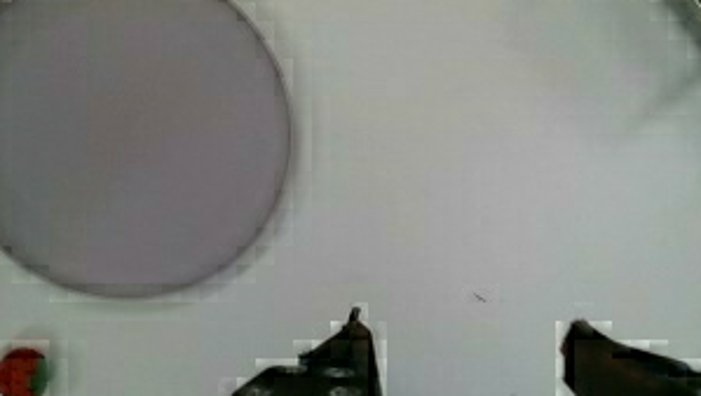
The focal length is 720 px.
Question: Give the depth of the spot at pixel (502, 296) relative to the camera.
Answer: about 54.7 cm

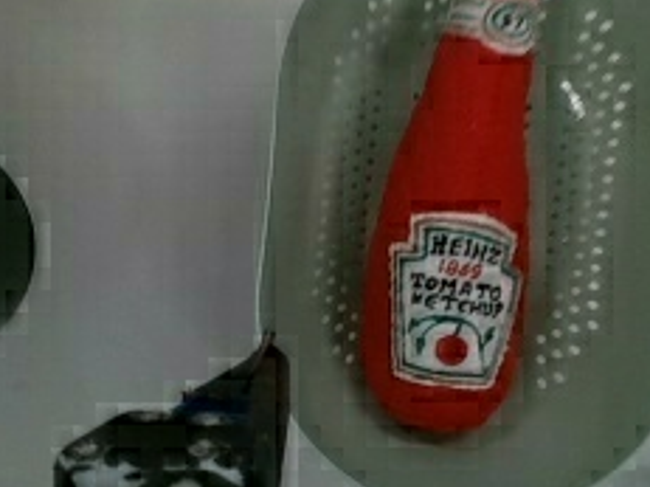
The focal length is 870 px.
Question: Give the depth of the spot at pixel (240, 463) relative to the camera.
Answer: about 11.2 cm

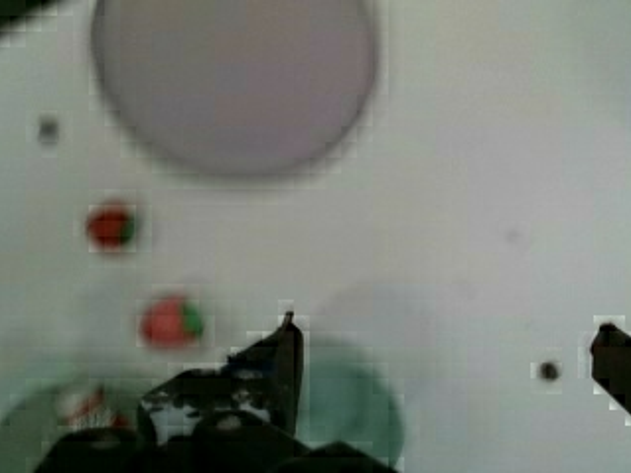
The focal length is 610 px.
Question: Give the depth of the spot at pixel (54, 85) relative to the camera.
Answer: about 54.0 cm

